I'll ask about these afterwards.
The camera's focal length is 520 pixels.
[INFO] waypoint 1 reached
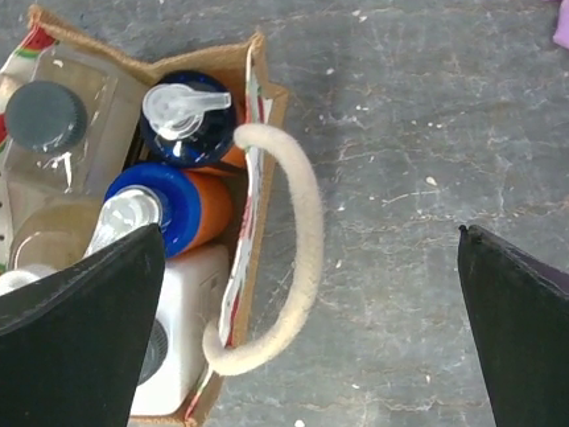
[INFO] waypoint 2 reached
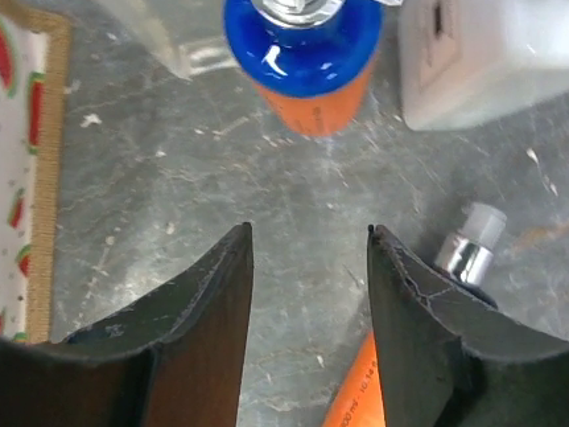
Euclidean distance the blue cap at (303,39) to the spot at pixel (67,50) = 8.1in
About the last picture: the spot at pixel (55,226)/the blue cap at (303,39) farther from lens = the spot at pixel (55,226)
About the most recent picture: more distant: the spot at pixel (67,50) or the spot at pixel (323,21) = the spot at pixel (67,50)
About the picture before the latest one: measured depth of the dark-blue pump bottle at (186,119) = 10.3in
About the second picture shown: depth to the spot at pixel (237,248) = 4.9in
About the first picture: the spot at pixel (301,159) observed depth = 7.9in
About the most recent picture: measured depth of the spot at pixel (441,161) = 12.1in
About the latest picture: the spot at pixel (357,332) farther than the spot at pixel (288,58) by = 5.5in
